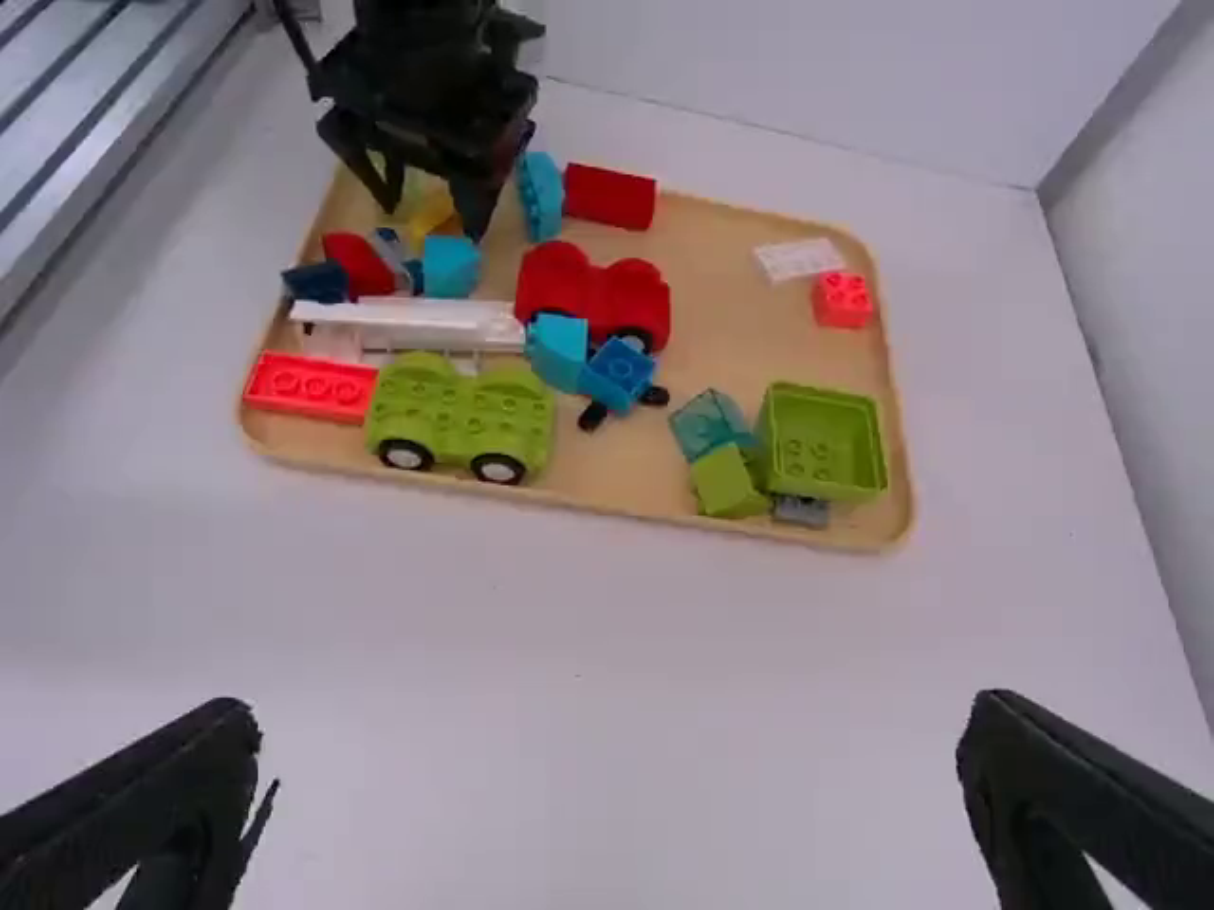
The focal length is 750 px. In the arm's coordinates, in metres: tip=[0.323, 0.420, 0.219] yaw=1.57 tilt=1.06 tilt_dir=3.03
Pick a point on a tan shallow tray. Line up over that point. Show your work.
Tan shallow tray: pixel (702, 323)
Spot straight below the gripper: (495, 893)
Offset right in the image ≈ 0.108 m
Offset up in the image ≈ 0.327 m
Image right, in the arm's axes = (cos(yaw), sin(yaw)) = (cos(1.57), sin(1.57)) = (0.001, 1.000)
Image up, in the arm's axes = (-sin(yaw), cos(yaw)) = (-1.000, 0.001)
Move = offset right × image right + offset up × image up = 0.108 × (0.001, 1.000) + 0.327 × (-1.000, 0.001) = (-0.327, 0.108) m
New position = tip + move = (0.323, 0.420) + (-0.327, 0.108) = (-0.004, 0.528) m
Distance to move = √((-0.327)² + 0.108²) = 0.344 m
Lined up already (within 0.02 m)? 0.344 ≥ 0.02, so no
